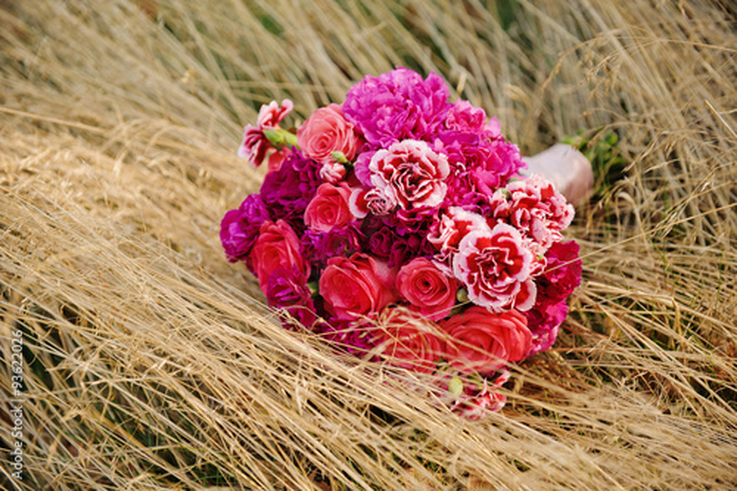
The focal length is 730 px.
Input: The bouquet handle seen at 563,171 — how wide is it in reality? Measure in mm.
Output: 40mm
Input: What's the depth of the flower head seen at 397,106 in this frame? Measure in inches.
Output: 20.1in
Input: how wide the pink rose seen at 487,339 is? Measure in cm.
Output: 5.7cm
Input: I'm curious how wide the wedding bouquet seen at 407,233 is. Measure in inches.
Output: 9.9in
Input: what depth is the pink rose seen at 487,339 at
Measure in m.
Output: 0.494m
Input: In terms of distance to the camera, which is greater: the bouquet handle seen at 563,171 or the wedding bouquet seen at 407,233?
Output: The bouquet handle
